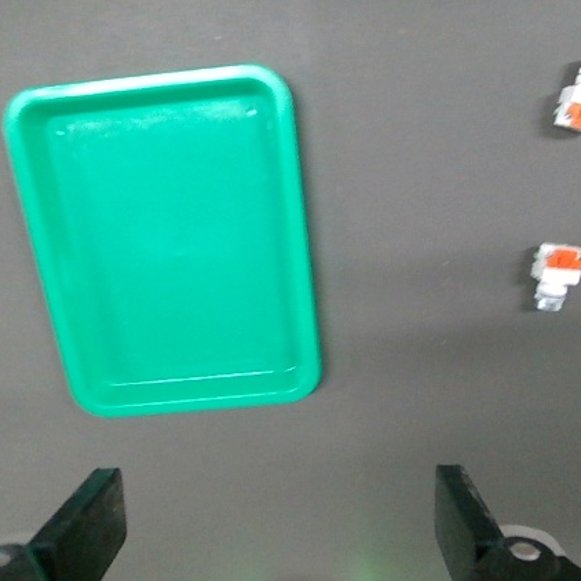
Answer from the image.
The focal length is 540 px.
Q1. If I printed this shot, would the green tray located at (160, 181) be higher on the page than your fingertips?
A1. yes

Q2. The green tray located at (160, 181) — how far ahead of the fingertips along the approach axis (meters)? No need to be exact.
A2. around 0.37 meters

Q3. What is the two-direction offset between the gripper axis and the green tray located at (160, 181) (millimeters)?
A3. left: 143 millimeters, then up: 148 millimeters

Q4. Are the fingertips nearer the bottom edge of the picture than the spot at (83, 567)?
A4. no

